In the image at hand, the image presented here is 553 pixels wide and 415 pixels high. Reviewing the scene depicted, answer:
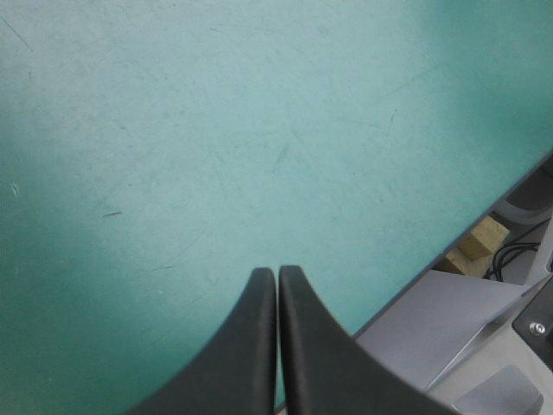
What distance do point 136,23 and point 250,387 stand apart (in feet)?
0.86

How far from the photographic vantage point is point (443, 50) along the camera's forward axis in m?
0.31

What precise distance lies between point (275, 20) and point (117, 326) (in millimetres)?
215

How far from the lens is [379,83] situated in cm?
29.1

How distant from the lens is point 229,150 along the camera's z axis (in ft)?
0.83

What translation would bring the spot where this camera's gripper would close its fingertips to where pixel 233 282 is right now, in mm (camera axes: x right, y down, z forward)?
(-23, 20, 109)

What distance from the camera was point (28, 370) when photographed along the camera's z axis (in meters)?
0.20

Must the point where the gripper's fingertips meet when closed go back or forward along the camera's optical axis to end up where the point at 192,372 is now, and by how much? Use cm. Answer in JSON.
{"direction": "back", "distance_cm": 5.0}

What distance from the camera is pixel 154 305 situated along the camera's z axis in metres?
0.22

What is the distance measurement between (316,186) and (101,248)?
12.4 cm

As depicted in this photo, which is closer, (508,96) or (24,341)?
(24,341)

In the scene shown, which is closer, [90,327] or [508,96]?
[90,327]

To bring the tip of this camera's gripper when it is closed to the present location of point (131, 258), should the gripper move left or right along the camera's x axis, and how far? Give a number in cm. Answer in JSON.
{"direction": "left", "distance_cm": 7.5}

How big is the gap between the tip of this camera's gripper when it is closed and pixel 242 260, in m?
0.12

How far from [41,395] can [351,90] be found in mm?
241

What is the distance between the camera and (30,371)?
19.9cm

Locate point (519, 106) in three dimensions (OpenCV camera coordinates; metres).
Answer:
(0.174, -0.056, 0.305)

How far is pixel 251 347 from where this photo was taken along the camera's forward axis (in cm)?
7.7

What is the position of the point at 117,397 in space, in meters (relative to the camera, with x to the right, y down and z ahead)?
(-0.073, 0.099, 0.202)

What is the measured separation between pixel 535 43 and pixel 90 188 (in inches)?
13.09

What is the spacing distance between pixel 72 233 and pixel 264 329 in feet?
0.57

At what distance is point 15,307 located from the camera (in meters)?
0.21

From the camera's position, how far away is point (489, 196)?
275 millimetres

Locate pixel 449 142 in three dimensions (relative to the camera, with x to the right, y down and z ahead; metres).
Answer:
(0.116, -0.029, 0.284)

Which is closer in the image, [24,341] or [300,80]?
[24,341]
